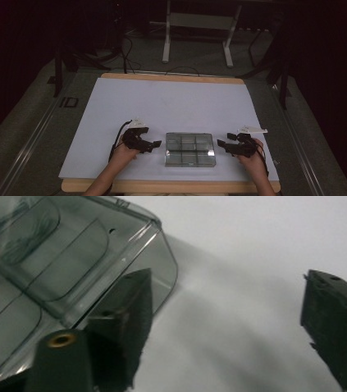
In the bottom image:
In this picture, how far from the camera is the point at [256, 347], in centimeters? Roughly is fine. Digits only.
13

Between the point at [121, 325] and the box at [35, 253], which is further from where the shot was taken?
box at [35, 253]

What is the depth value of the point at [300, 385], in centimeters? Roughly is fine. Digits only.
11

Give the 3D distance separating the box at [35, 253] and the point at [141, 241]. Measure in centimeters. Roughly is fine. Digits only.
12

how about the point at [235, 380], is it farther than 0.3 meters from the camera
no

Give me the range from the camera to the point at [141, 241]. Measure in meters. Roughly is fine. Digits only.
0.12

